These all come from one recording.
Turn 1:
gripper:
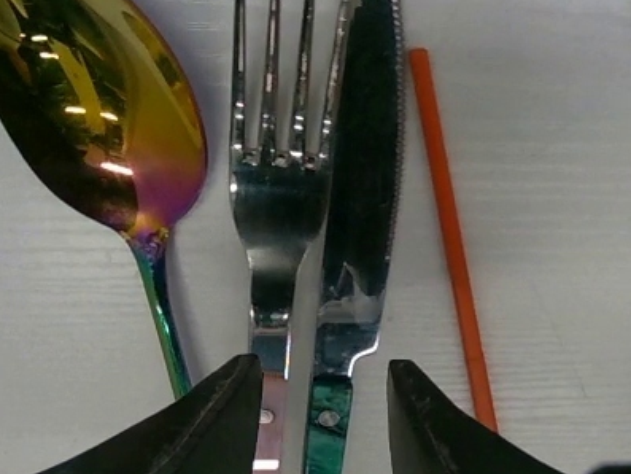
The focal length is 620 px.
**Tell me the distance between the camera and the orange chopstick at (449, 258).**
162 mm.

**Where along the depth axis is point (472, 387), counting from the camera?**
179 mm.

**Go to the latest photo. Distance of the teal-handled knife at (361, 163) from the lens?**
149 mm.

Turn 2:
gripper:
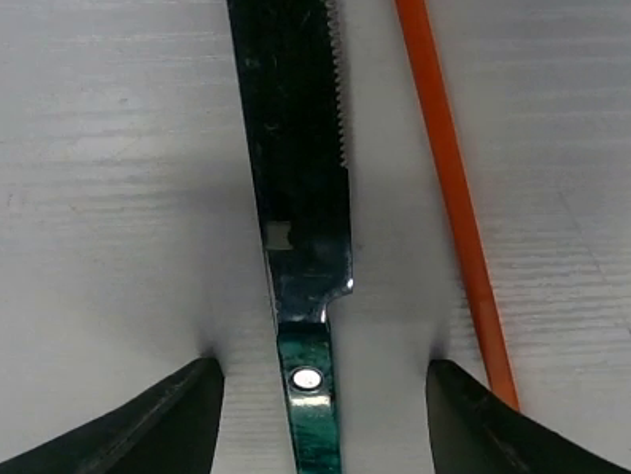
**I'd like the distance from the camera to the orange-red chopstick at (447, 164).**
114 mm.

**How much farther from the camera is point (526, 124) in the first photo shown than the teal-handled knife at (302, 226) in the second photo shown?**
29 mm.

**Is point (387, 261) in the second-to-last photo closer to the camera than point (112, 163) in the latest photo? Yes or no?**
No.

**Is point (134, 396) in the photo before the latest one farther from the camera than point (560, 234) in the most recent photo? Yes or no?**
Yes.

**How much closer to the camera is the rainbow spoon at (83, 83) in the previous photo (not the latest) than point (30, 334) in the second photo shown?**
22 mm.

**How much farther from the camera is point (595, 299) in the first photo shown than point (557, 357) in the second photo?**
27 mm.

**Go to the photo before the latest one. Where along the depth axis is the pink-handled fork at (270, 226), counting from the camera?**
156 mm.

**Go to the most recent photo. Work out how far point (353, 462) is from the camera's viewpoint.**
165 mm.

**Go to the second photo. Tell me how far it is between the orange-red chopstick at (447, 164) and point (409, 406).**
67 mm.

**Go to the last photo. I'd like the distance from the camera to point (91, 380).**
150 mm.

